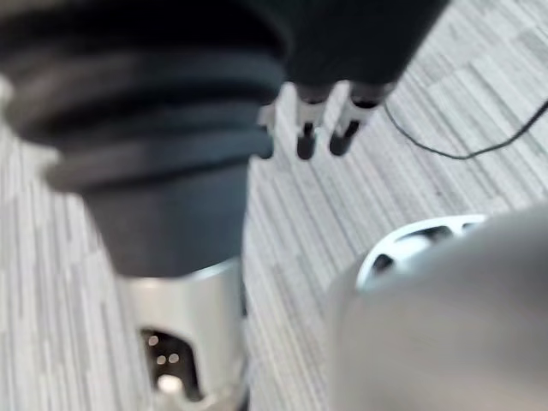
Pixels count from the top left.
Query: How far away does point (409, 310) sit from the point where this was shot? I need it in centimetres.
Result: 16.3 centimetres
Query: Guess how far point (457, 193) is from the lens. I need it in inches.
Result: 19.8 inches
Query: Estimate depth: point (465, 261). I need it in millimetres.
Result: 139 millimetres
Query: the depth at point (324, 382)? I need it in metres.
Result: 0.521 metres
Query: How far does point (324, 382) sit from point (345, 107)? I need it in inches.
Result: 22.4 inches
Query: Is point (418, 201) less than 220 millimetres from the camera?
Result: no
